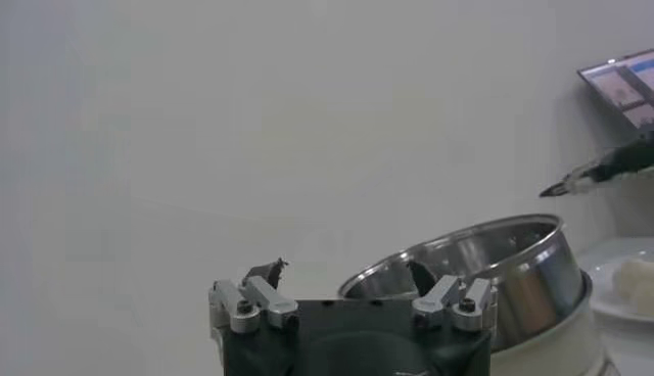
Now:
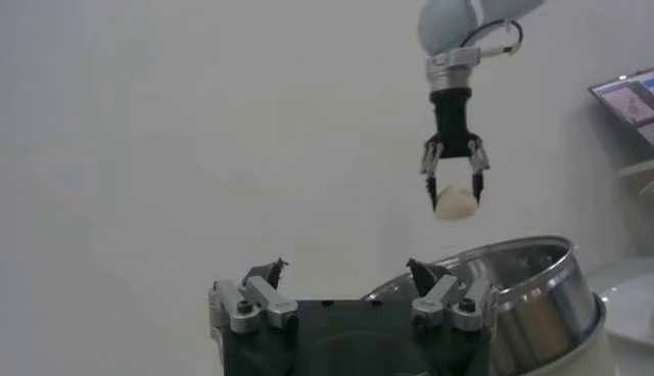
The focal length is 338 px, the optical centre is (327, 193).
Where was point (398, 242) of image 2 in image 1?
[387, 225]
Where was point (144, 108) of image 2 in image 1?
[126, 89]
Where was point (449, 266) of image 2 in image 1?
[439, 245]
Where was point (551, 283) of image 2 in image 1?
[539, 258]
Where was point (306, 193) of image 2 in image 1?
[295, 176]
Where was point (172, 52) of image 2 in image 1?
[154, 30]
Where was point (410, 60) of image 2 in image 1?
[400, 41]
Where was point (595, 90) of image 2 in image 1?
[584, 73]
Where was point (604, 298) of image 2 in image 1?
[590, 274]
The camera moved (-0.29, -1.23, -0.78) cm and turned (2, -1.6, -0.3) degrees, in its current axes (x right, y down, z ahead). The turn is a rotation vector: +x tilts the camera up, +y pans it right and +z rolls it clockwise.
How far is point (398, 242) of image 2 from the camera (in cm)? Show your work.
Match in image 1: (387, 225)
Lens distortion: small
With the camera's turn undone = (387, 225) rotated by (-2, 1.6, 0.3) degrees = (397, 237)
Shift in y = 237 - 242 = -5 px, too small to triangulate
Depth by eye ≈ 80.3 cm
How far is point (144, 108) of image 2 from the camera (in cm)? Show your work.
Match in image 1: (126, 89)
Lens distortion: small
With the camera's turn undone = (126, 89) rotated by (-2, 1.6, 0.3) degrees = (141, 102)
Shift in y = 102 - 108 = -6 px, too small to triangulate
Depth by eye ≈ 71.0 cm
